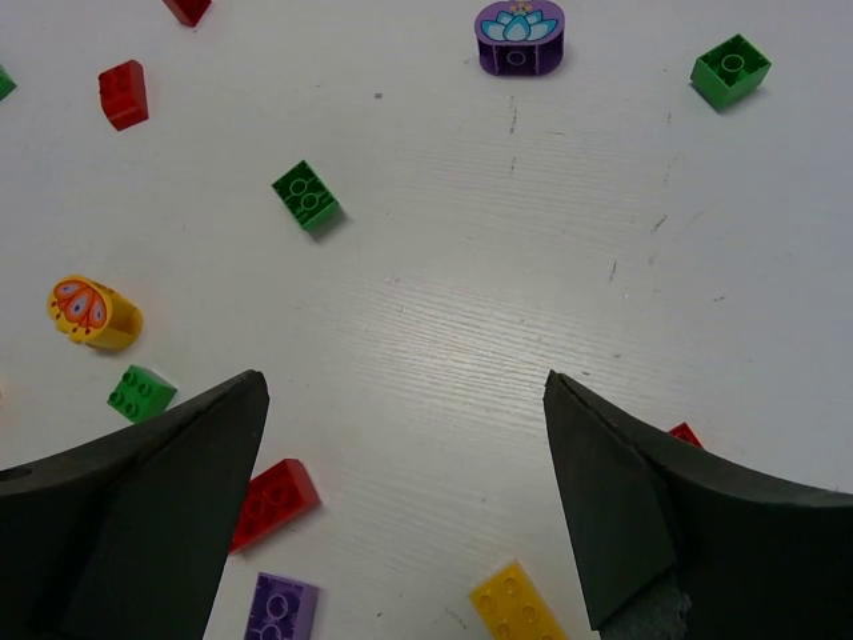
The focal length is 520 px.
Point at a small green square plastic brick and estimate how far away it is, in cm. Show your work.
Pixel: (733, 67)
Edge pixels: (715, 48), (745, 94)
Span in the image = sqrt((745 - 715)**2 + (94 - 48)**2) = 55 px
Actual span ~ 3.6 cm
Distance = focal length * actual span / span in the image = 520 * 3.6 / 55 = 34.0 cm
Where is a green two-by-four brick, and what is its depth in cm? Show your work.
Pixel: (300, 190)
Edge pixels: (289, 209), (321, 184)
Span in the image = sqrt((321 - 289)**2 + (209 - 184)**2) = 41 px
Actual span ~ 3.0 cm
Distance = focal length * actual span / span in the image = 520 * 3.0 / 41 = 38.0 cm
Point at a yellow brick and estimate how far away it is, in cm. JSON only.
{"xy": [508, 600], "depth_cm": 28.0}
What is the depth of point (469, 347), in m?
0.341
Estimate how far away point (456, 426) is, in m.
0.329
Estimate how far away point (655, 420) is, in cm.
30.5
